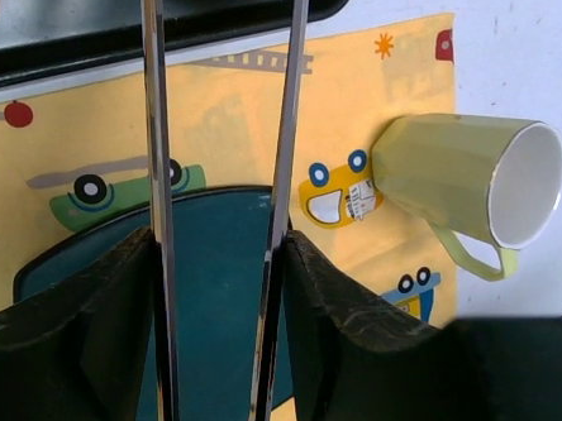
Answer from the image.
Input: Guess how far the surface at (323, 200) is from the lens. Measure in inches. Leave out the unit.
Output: 14.7
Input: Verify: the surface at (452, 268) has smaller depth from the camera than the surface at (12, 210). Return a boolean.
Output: False
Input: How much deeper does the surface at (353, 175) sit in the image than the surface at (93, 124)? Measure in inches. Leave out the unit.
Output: 4.7
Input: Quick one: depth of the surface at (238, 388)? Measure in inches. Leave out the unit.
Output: 14.0
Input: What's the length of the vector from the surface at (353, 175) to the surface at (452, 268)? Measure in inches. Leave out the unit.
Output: 6.7
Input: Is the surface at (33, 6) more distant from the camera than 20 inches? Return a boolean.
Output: False
